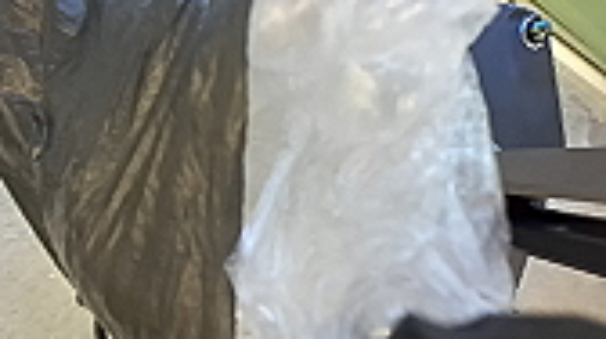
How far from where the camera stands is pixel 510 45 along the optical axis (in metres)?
0.522

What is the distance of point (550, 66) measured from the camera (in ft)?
1.808

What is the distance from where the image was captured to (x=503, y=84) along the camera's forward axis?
0.506 metres

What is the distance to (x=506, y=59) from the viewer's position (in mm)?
515

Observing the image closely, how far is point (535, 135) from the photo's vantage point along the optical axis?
0.515 m

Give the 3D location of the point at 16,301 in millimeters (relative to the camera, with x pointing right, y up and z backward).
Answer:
(-496, -228, -566)

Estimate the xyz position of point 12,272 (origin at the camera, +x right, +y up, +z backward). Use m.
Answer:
(-0.510, -0.181, -0.573)

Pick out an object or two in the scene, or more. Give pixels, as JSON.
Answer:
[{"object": "trash bag", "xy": [192, 171]}]

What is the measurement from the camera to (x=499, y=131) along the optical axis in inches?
19.45

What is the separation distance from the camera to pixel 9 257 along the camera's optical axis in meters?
0.576

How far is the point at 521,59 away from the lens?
52.7cm
